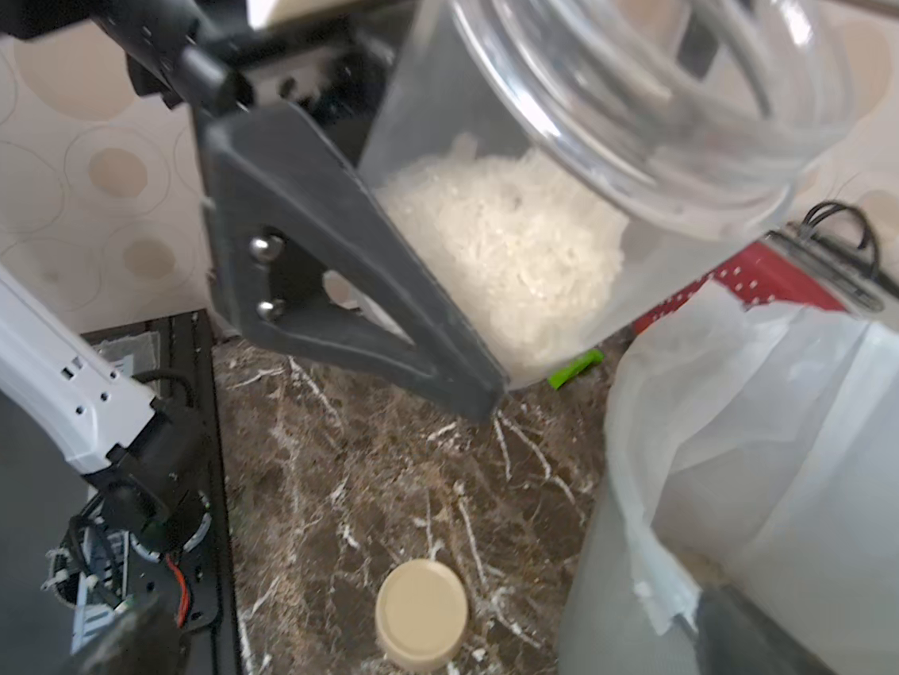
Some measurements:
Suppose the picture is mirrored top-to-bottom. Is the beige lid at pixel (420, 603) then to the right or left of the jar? left
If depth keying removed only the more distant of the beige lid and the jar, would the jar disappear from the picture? no
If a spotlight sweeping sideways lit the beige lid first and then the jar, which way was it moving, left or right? right
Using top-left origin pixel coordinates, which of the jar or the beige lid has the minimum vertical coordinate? the jar
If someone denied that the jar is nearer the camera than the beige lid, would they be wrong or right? wrong
